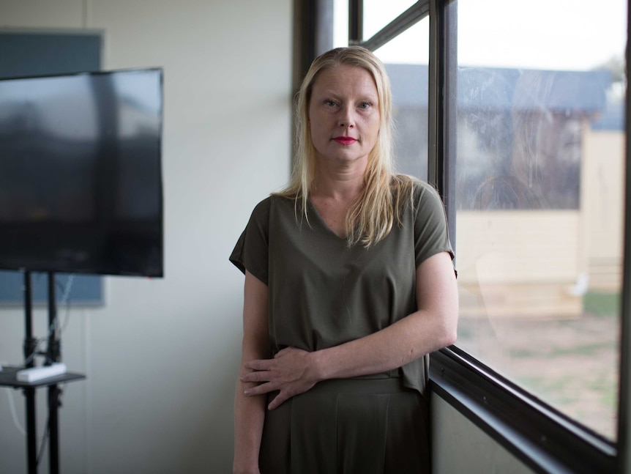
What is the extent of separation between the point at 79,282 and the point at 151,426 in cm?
80

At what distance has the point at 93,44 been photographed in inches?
121

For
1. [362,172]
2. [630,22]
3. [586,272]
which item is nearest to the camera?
[630,22]

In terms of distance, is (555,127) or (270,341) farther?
(270,341)

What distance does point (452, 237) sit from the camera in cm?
169

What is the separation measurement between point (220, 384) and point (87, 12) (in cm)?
194

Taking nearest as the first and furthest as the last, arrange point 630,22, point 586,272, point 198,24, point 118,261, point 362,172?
point 630,22, point 586,272, point 362,172, point 118,261, point 198,24

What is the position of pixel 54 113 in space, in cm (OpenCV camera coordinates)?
(-100, -47, 245)

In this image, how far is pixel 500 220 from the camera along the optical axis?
1.42 m

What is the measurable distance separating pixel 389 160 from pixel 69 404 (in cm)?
243

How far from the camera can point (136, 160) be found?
2.35 m

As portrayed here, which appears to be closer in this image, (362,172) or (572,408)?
(572,408)

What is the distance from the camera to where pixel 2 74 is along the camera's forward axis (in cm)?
305

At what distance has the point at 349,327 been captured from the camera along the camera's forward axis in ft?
4.32

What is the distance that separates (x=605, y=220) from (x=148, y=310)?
2542 millimetres

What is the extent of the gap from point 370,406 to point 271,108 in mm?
2177

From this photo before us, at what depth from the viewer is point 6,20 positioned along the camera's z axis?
120 inches

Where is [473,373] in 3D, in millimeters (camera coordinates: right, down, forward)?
(355, 307, 1436)

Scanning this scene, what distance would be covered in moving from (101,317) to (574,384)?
8.32ft

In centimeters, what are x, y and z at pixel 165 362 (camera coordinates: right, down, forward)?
(-75, 63, 320)

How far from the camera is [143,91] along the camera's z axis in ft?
7.57

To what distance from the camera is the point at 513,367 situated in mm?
1338

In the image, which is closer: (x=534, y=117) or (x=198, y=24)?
(x=534, y=117)
